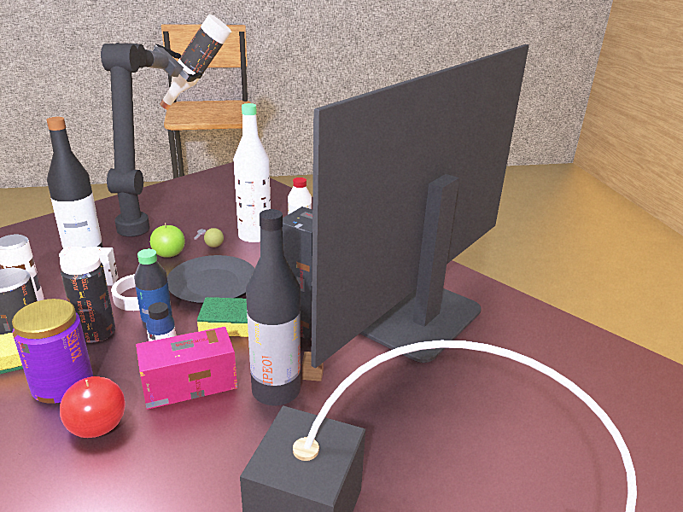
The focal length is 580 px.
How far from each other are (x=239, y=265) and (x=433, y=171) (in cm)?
47.9

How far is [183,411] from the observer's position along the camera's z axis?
850mm

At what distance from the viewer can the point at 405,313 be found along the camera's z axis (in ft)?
3.502

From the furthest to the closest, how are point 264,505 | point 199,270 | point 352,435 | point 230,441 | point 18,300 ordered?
point 199,270 → point 18,300 → point 230,441 → point 352,435 → point 264,505

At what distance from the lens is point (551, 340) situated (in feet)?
3.376

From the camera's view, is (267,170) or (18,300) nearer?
(18,300)

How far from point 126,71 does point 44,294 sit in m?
0.488

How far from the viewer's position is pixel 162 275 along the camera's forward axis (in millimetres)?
980

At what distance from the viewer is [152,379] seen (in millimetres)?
828

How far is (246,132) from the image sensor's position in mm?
1204

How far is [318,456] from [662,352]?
6.204 feet

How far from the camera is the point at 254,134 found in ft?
3.967

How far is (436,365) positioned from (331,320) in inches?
9.55

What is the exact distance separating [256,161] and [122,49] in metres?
0.355

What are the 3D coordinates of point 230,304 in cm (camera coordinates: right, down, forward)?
(-19.8, 8.6, 103.1)

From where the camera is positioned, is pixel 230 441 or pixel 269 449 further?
pixel 230 441

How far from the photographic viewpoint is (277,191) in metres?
1.557

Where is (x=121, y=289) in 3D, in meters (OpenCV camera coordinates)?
(-0.423, 0.065, 1.109)

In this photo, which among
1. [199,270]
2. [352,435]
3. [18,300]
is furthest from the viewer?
[199,270]

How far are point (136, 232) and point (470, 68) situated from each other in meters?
0.815

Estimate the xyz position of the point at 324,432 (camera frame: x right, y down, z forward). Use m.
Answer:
(-0.020, 0.207, 0.676)

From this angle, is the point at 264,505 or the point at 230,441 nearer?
the point at 264,505

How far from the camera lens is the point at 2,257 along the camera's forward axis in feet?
3.257
